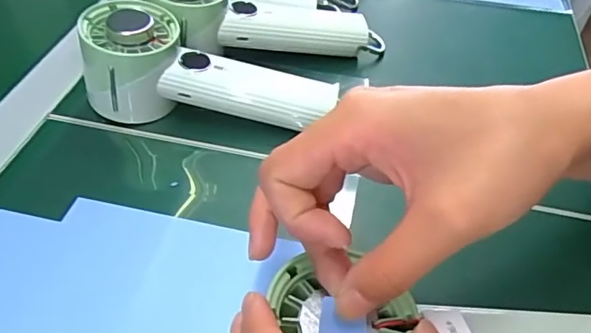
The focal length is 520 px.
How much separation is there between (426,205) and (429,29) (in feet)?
1.077

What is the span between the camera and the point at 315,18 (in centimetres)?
41.3

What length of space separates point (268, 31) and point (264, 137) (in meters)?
0.093

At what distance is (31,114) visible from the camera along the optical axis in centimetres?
38.0

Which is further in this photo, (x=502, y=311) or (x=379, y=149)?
(x=502, y=311)

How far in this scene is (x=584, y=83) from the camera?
0.208m

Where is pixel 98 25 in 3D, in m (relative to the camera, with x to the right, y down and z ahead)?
(-0.129, -0.093, 0.343)

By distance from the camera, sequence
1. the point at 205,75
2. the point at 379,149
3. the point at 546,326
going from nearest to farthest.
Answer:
the point at 379,149 → the point at 546,326 → the point at 205,75

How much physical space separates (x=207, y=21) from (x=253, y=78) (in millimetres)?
56

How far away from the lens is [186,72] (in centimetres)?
34.2

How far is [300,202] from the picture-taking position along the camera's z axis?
19.5 centimetres

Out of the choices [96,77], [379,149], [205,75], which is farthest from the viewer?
[96,77]

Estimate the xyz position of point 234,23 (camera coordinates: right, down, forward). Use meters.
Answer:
(-0.046, -0.107, 0.389)

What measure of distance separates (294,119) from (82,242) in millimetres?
152

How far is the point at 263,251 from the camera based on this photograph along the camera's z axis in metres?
0.234

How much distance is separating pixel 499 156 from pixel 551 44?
35.2cm

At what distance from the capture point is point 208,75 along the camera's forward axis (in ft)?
1.137

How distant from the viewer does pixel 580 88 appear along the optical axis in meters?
0.206

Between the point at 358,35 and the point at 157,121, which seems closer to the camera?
the point at 157,121

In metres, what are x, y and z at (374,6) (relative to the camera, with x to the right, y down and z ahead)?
(0.075, -0.152, 0.491)

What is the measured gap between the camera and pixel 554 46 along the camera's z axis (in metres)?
0.471

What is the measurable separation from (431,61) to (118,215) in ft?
0.960

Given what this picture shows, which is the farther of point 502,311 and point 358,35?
point 358,35
